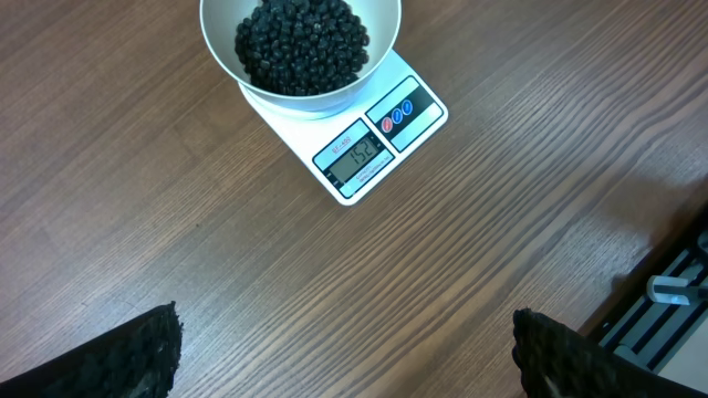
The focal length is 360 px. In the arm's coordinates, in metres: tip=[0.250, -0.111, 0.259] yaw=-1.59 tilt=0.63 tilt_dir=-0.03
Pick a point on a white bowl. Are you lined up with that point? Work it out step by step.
White bowl: pixel (325, 101)
Where the gripper would land, going straight down: (351, 278)
Error right in the picture ≈ -0.024 m
Error up in the picture ≈ 0.149 m
Picture right, in the arm's axes = (cos(yaw), sin(yaw)) = (cos(-1.59), sin(-1.59)) = (-0.019, -1.000)
Picture up, in the arm's axes = (-sin(yaw), cos(yaw)) = (1.000, -0.019)
Move = error right * picture right + error up * picture up = -0.024 * (-0.019, -1.000) + 0.149 * (1.000, -0.019) = (0.149, 0.021) m
Goal = tip + move = (0.250, -0.111) + (0.149, 0.021) = (0.399, -0.090) m
Distance to move = sqrt(0.149^2 + 0.021^2) = 0.150 m
Lined up (within 0.02 m)? 0.150 >= 0.02, so no
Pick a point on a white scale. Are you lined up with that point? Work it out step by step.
White scale: pixel (357, 143)
Where the gripper would land, going straight down: (351, 278)
Error right in the picture ≈ 0.004 m
Error up in the picture ≈ 0.135 m
Picture right, in the arm's axes = (cos(yaw), sin(yaw)) = (cos(-1.59), sin(-1.59)) = (-0.019, -1.000)
Picture up, in the arm's axes = (-sin(yaw), cos(yaw)) = (1.000, -0.019)
Move = error right * picture right + error up * picture up = 0.004 * (-0.019, -1.000) + 0.135 * (1.000, -0.019) = (0.135, -0.007) m
Goal = tip + move = (0.250, -0.111) + (0.135, -0.007) = (0.385, -0.118) m
Distance to move = sqrt(0.135^2 + (-0.007)^2) = 0.135 m
Lined up (within 0.02 m)? 0.135 >= 0.02, so no
